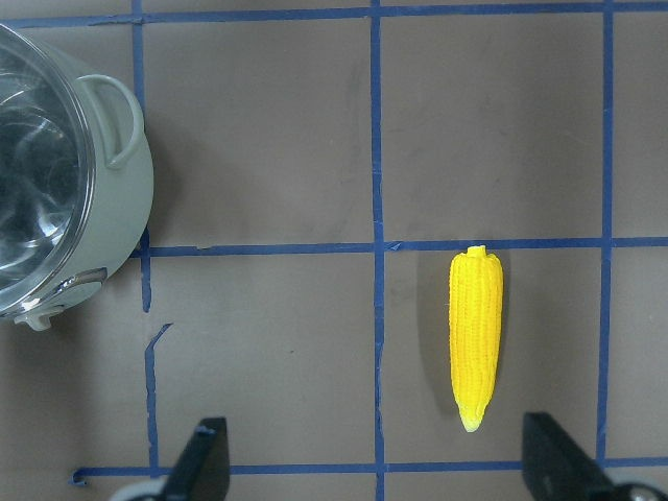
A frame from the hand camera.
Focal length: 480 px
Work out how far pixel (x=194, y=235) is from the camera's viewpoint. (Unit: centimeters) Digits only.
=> 50.2
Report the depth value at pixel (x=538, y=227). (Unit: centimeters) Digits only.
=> 49.8
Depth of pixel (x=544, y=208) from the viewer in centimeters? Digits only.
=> 49.7
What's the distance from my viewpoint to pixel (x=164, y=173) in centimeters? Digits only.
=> 49.7
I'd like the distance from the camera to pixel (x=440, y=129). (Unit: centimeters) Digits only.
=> 49.2
